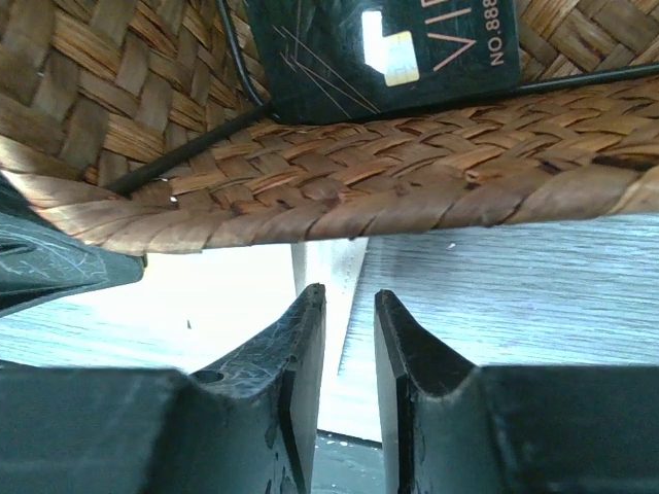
In the pointing direction, the distance still to close between the jaws and the dark VIP credit card is 0.02 m.
Right now, the brown woven divided basket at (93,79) is 0.09 m from the gripper tips.
